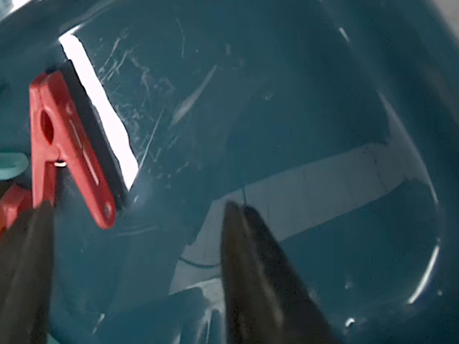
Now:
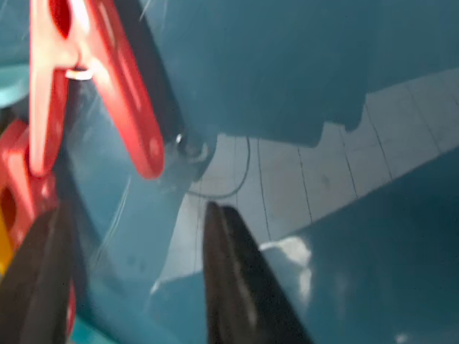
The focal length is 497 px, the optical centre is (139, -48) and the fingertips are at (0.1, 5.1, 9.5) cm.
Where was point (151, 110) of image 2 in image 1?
[106, 184]
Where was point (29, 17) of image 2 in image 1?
[29, 128]
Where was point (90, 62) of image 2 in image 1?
[65, 157]
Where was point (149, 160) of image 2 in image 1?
[104, 216]
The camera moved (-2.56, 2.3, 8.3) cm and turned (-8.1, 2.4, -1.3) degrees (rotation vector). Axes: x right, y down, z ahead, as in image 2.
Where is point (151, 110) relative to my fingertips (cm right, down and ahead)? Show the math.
Match in image 1: (106, 184)
Lens distortion: small
Corrected for the turn = (106, 184) rotated by (8.1, -2.4, 1.3) degrees = (83, 103)
Shift in x = 83 - 151 = -68 px
Pixels from centre = 83 - 139 = -56 px
Depth = (focal length * move right - pixels from centre * move ahead) / shift = (497 * (-2.56) - (-56) * 8.3) / (-68) = (-1272.32 - (-464.8)) / (-68) = -807.52 / (-68) = 11.9 cm
Right of the camera ≈ 0.3 cm
Down from the camera ≈ 3.5 cm
From the fingertips = (right, down, depth) - fingertips = (0.3, 3.5, 11.9) - (0.1, 5.1, 9.5) = (0.2, -1.6, 2.4) cm
Between the fingers? no
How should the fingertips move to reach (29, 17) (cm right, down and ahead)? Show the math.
Match in image 1: (29, 128)
Lens distortion: small, but non-square pixels can throw off triangulation
Estimated depth ≈ 11.8 cm
Right of the camera = (x - centre x) * depth / focal length = (29 - 139) * 11.8 / 497 = -2.6 cm
Down from the camera = (y - centre y) * depth / focal length = (17 - (-48)) * 11.8 / 497 = 1.5 cm
From the fingertips = (right, down, depth) - fingertips = (-2.6, 1.5, 11.8) - (0.1, 5.1, 9.5) = (-2.7, -3.6, 2.3) cm
Between the fingers? no
